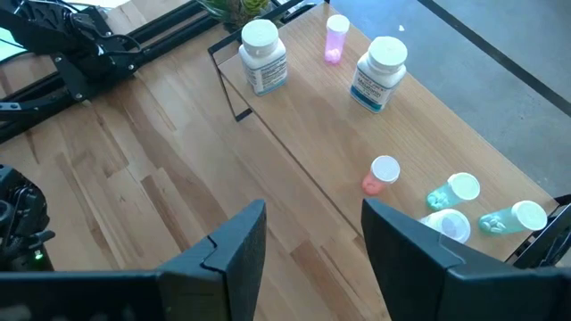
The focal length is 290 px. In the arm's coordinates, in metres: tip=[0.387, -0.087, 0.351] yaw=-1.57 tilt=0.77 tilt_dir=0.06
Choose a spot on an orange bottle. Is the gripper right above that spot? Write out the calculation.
Orange bottle: pixel (383, 174)
Spot straight below the gripper: (309, 269)
Gap right in the image ≈ 0.068 m
Gap up in the image ≈ 0.072 m
Image right, in the arm's axes = (cos(yaw), sin(yaw)) = (cos(-1.57), sin(-1.57)) = (0.001, -1.000)
Image up, in the arm's axes = (-sin(yaw), cos(yaw)) = (1.000, 0.001)
Move = gap right × image right + gap up × image up = 0.068 × (0.001, -1.000) + 0.072 × (1.000, 0.001) = (0.072, -0.068) m
Target = tip + move = (0.387, -0.087) + (0.072, -0.068) = (0.459, -0.155) m
Distance to move = √(0.072² + (-0.068)²) = 0.099 m
Lined up (within 0.02 m)? 0.099 ≥ 0.02, so no
